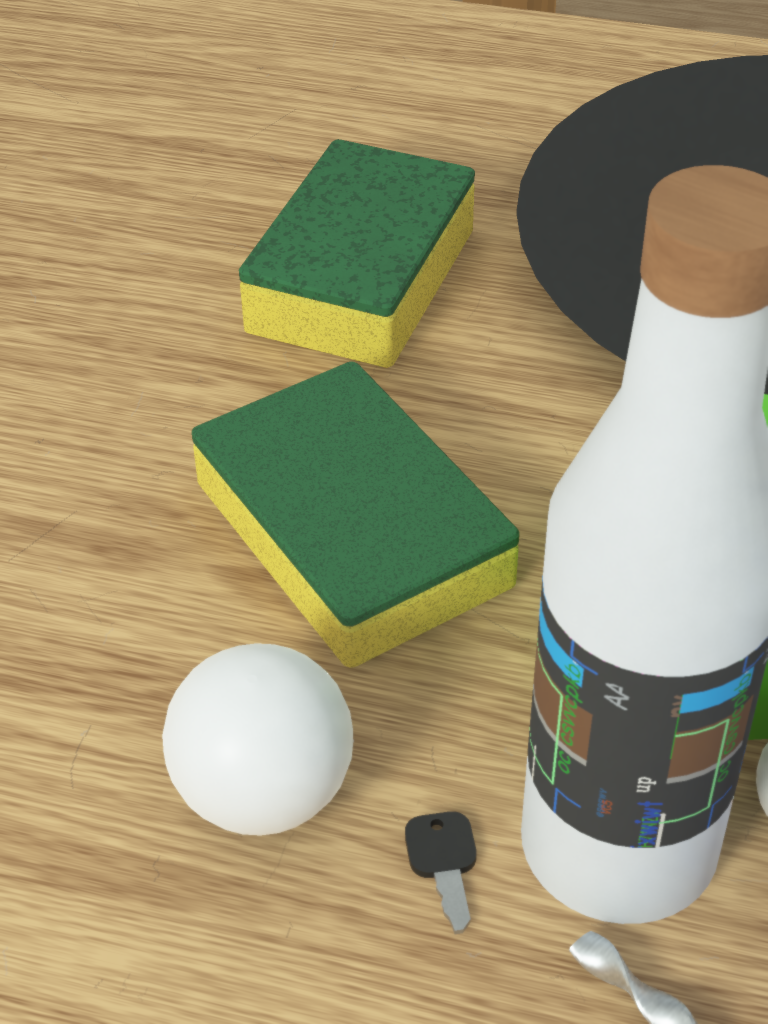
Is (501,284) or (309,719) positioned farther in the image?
(501,284)

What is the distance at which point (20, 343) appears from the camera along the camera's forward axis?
0.674 metres

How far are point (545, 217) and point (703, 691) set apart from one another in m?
0.339

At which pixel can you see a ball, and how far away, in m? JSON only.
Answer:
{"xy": [258, 739], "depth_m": 0.472}

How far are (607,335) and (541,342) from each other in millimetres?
32

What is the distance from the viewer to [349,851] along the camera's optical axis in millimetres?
506

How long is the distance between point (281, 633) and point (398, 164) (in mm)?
234

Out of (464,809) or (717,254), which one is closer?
(717,254)

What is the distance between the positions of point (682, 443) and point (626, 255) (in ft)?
1.124

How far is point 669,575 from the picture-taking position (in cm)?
38.5

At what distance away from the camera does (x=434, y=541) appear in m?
0.557

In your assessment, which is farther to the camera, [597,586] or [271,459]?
[271,459]

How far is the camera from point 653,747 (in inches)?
16.76

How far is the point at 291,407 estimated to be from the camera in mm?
604

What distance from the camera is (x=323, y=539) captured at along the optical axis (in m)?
0.558

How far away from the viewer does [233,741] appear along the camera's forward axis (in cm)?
47.3

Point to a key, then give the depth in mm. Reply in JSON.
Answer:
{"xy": [443, 859], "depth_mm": 500}

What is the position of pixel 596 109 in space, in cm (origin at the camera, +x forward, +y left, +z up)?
(76.0, -9.7, 18.3)

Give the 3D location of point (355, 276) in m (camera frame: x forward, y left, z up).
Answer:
(0.649, 0.011, 0.091)
